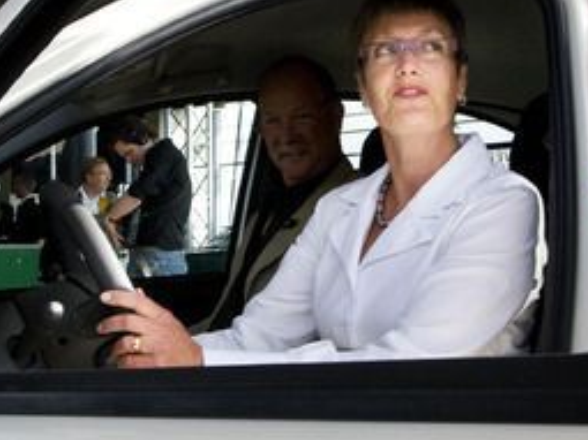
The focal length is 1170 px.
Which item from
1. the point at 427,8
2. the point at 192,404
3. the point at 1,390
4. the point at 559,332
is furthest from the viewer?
the point at 427,8

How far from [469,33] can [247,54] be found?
560mm

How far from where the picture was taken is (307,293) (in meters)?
1.85

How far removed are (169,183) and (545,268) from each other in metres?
1.16

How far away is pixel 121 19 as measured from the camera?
1.56 meters

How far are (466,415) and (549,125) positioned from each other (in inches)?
37.2

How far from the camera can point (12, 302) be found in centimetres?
168

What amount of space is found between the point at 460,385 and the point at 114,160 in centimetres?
196

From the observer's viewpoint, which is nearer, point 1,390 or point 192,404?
point 192,404

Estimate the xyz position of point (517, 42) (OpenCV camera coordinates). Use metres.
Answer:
(0.39, -0.31, 2.03)

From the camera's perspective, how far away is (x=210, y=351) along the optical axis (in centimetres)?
168

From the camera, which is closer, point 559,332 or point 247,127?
point 559,332

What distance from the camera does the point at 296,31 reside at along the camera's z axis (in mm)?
2337

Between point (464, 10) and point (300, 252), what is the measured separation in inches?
19.5

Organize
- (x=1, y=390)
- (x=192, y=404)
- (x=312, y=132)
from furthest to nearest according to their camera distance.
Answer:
(x=312, y=132)
(x=1, y=390)
(x=192, y=404)

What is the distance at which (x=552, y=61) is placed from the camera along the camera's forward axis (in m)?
1.57

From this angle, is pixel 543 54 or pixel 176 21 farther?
pixel 543 54

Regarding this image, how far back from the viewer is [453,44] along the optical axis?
1.73m

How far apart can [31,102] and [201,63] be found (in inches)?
36.4

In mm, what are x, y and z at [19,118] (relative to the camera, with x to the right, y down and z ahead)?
(-340, -126, 1472)

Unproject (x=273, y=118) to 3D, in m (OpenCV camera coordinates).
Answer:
(-0.04, -0.22, 2.49)

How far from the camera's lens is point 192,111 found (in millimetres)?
2612
